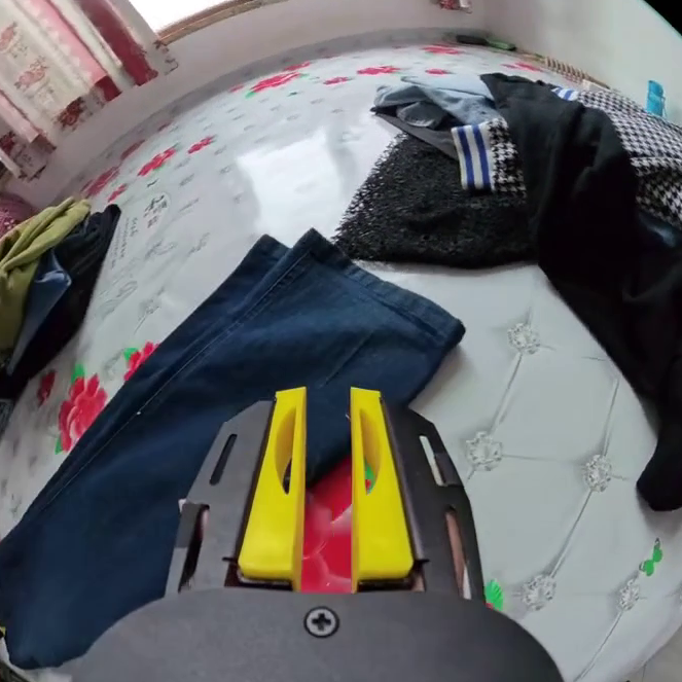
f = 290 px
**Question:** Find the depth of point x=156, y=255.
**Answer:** about 43.3 cm

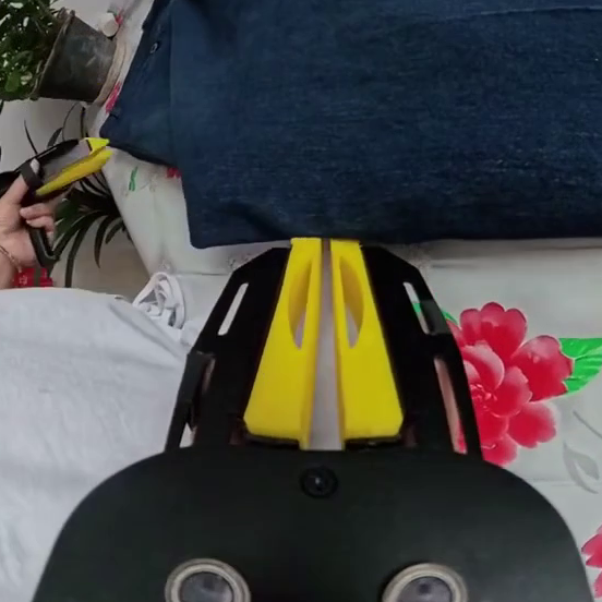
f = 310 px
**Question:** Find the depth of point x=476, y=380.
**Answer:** about 12.9 cm

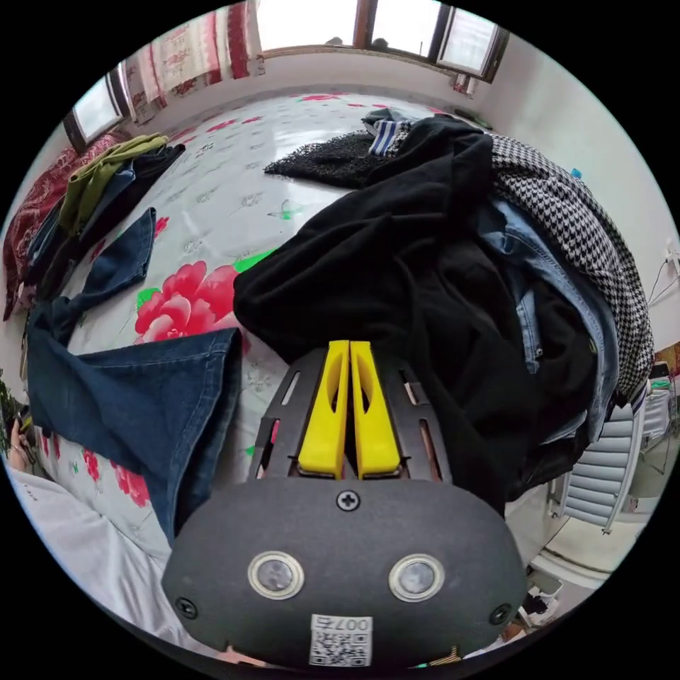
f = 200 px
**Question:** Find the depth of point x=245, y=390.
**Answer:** about 17.7 cm

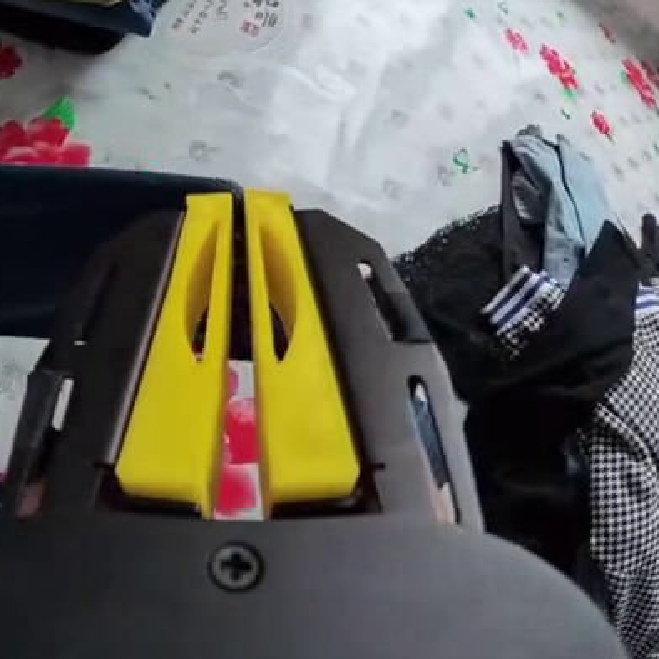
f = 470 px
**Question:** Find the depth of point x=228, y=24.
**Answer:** about 60.9 cm

